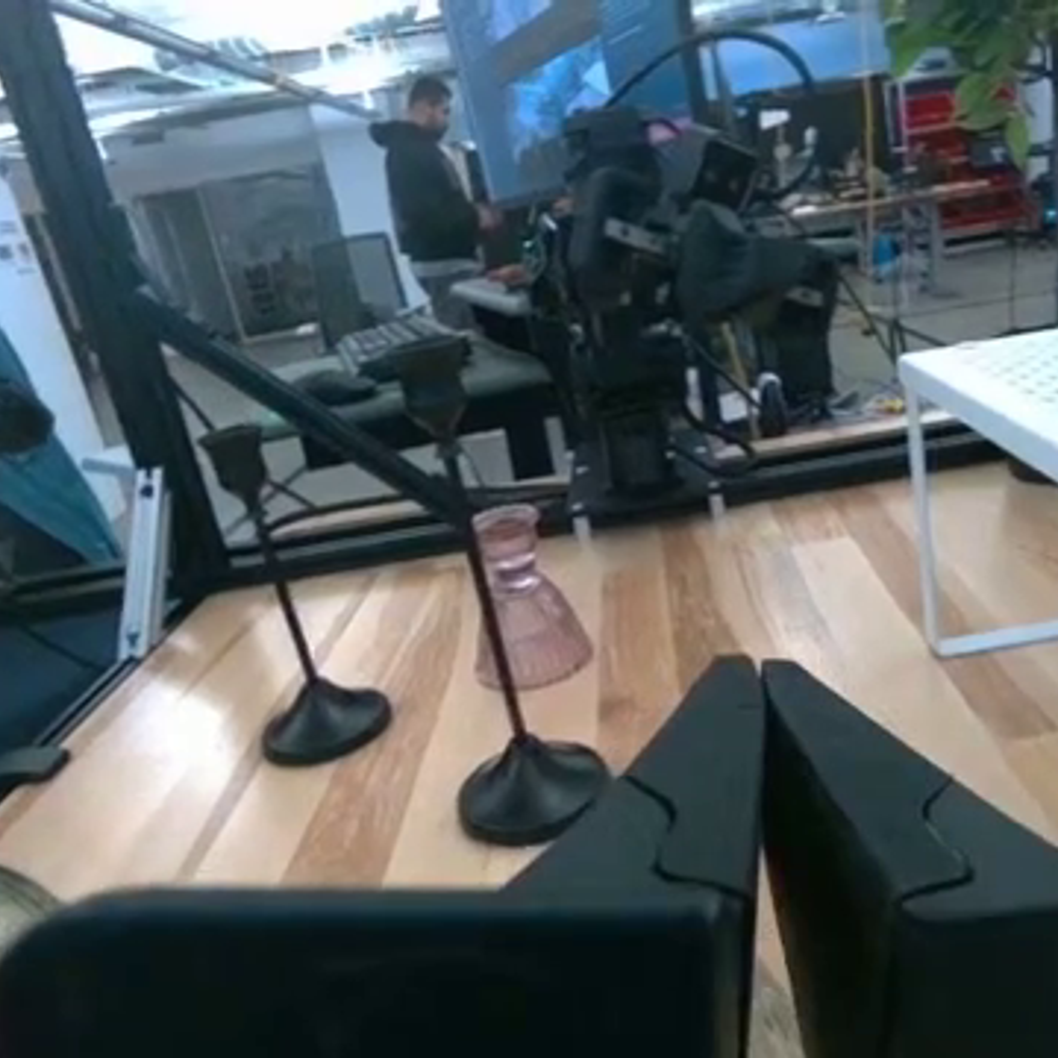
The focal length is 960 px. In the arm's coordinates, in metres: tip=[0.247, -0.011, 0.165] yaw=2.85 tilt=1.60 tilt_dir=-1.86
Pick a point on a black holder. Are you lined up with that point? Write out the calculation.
Black holder: pixel (336, 718)
Going straight down, the gripper lands: below the picture
Offset right in the picture ≈ -0.219 m
Offset up in the picture ≈ 0.349 m
Picture right, in the arm's axes = (cos(yaw), sin(yaw)) = (cos(2.85), sin(2.85)) = (-0.958, 0.287)
Picture up, in the arm's axes = (-sin(yaw), cos(yaw)) = (-0.287, -0.958)
Move = offset right · picture right + offset up · picture up = -0.219 · (-0.958, 0.287) + 0.349 · (-0.287, -0.958) = (0.110, -0.397) m
Goal = tip + move = (0.247, -0.011) + (0.110, -0.397) = (0.357, -0.408) m
Distance to move = √(0.110² + (-0.397)²) = 0.412 m
Lined up (within 0.02 m)? 0.412 ≥ 0.02, so no
